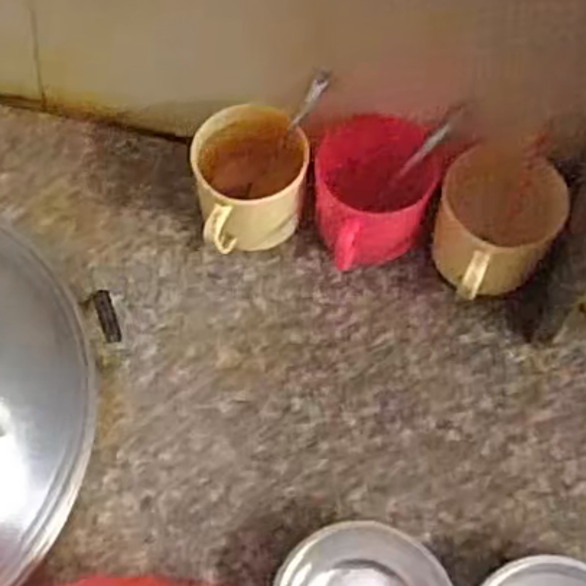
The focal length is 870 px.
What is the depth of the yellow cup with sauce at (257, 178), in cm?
76.2
